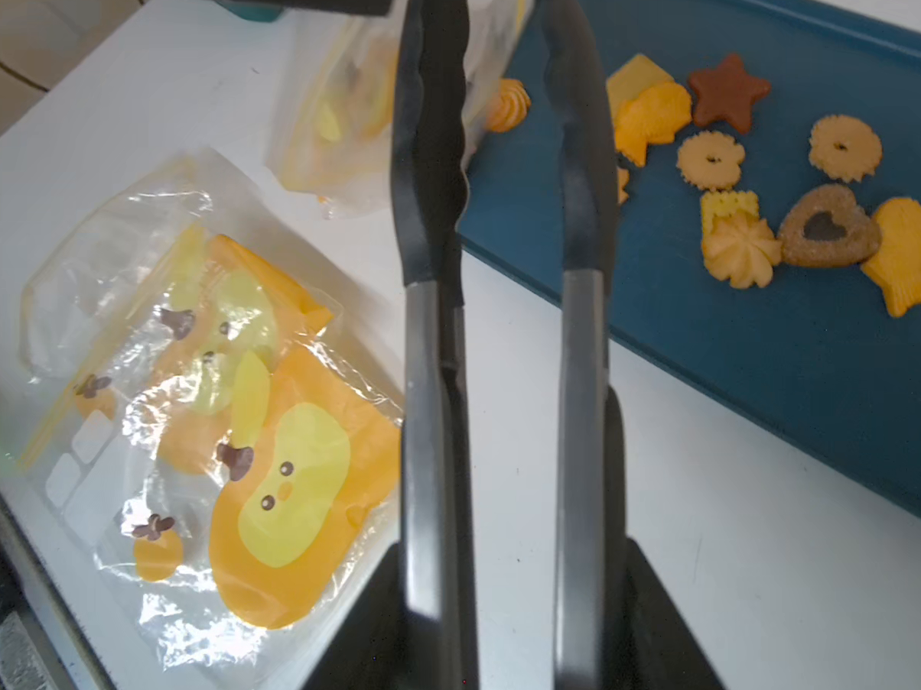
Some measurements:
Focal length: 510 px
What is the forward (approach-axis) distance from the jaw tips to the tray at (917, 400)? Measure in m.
around 0.16 m
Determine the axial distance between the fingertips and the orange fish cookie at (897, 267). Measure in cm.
around 20 cm
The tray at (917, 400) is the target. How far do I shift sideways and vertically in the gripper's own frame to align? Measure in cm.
22 cm right, 9 cm down
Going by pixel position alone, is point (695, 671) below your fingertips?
yes
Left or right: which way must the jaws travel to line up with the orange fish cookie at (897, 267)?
right
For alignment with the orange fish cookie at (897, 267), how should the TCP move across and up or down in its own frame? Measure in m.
0.22 m right, 0.03 m down
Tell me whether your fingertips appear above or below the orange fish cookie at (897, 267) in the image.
below
